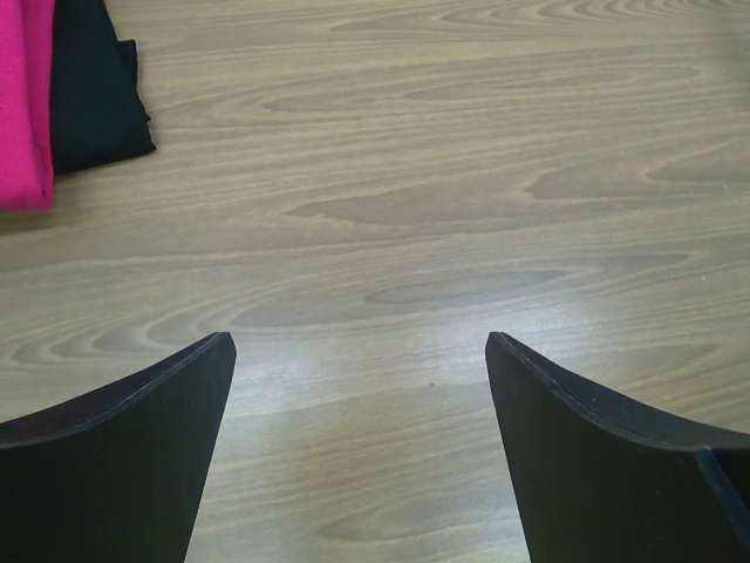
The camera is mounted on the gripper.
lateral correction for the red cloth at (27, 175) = Left by 21 cm.
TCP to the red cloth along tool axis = 15 cm.
